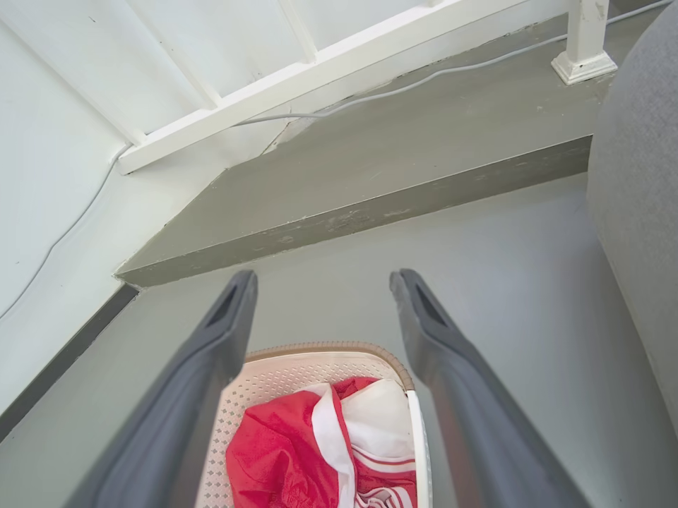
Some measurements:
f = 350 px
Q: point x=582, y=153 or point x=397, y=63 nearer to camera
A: The closer one is point x=582, y=153.
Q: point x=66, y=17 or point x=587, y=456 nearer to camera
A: The closer one is point x=587, y=456.
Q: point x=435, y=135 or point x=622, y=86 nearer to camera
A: The closer one is point x=622, y=86.
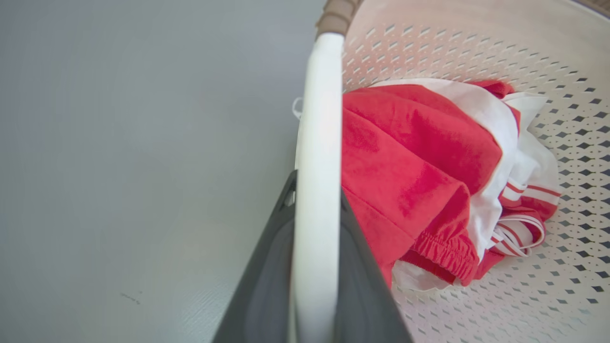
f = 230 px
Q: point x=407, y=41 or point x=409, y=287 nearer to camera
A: The closer one is point x=407, y=41.
